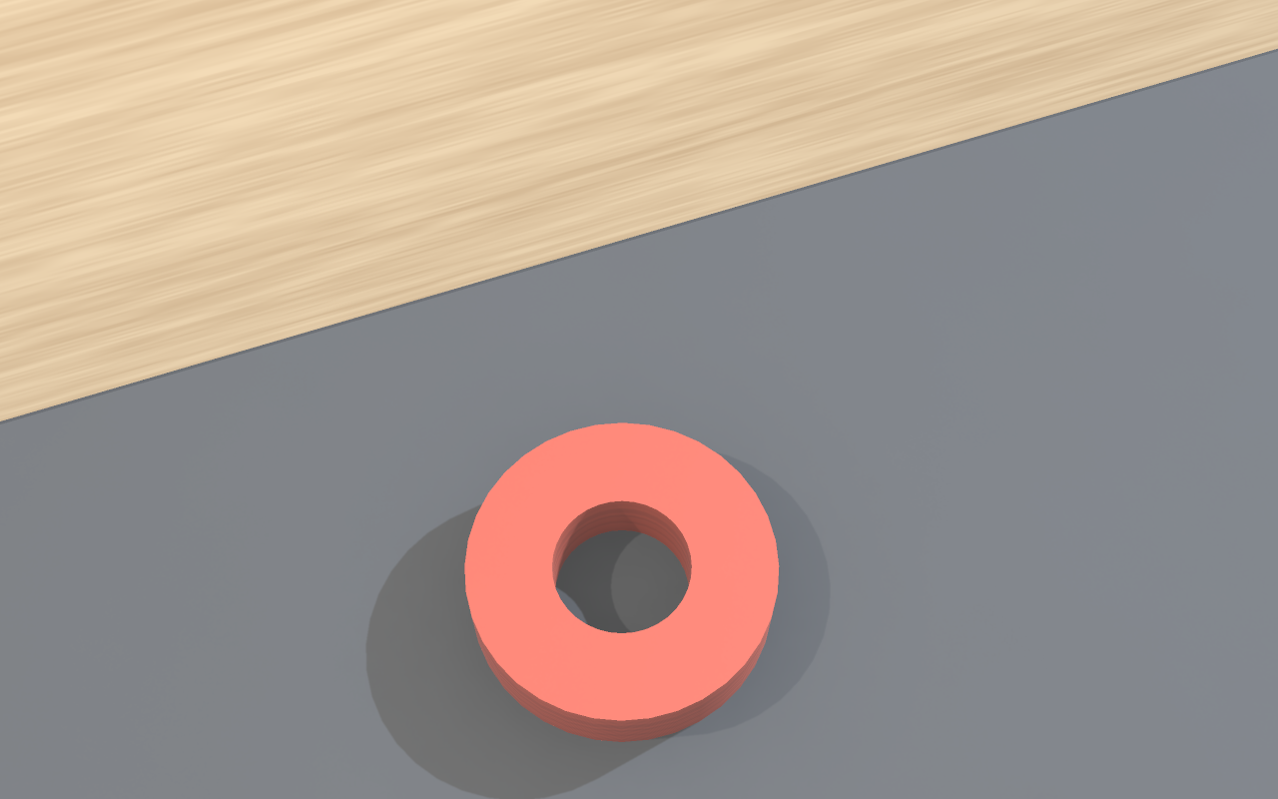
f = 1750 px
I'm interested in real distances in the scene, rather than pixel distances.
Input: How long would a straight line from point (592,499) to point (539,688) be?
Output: ~4.6 cm
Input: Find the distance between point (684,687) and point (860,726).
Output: Just about 4.5 cm.
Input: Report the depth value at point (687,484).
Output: I'd estimate 40.8 cm.
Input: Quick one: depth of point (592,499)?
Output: It's roughly 40.7 cm from the lens.
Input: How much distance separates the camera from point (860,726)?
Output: Point (860,726) sits about 40.4 cm away.
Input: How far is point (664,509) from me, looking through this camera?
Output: 40.6 cm, roughly.
